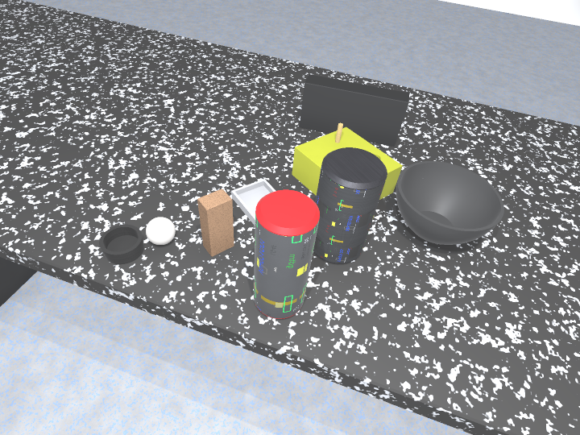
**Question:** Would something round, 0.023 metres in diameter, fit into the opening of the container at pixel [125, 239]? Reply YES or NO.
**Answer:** YES

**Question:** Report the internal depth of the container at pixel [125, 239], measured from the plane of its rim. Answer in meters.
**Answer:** Roughly 0.014 metres

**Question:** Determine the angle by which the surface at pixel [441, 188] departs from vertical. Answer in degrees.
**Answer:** Roughly 31 deg

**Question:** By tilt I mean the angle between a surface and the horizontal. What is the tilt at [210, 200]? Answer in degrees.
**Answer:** Roughly 0 deg

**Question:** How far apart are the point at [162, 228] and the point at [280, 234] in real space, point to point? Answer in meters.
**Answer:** Roughly 0.186 metres

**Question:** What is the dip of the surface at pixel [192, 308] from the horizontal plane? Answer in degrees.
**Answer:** Roughly 0 deg

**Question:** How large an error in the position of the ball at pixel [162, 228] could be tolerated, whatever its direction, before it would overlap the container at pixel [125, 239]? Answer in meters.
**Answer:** Roughly 0.004 metres

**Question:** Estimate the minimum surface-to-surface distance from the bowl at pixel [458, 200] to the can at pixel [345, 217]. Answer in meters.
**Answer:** Roughly 0.040 metres

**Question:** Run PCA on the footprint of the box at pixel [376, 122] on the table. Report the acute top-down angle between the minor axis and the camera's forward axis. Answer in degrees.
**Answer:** Roughly 14 deg

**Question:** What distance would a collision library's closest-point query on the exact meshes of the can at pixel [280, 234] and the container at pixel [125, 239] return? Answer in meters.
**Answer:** Roughly 0.137 metres

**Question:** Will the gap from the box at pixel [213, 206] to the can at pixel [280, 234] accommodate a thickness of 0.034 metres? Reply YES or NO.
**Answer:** YES

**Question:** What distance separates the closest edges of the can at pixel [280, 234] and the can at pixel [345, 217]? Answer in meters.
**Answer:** Roughly 0.046 metres

